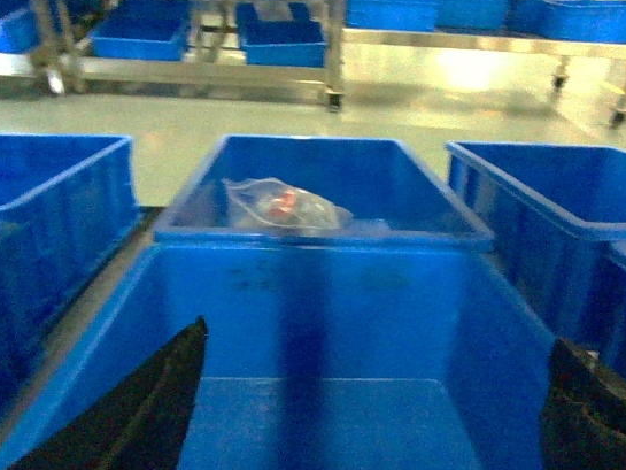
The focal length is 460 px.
From this vantage point, how far off is pixel (78, 364)? No need to be exact. Tell me briefly.
Maybe 28 centimetres.
Pixel (78, 364) is how far from the bag at (283, 205)? No need to be exact. Tell me briefly.
Roughly 47 centimetres.
For this image, determine the depth of pixel (357, 212). No need to be exact. Tell me briefly.
Close to 91 centimetres.
By what amount is pixel (171, 226) deeper than pixel (502, 300)? No need to be exact. Answer in a sentence.
The gap is 8 centimetres.
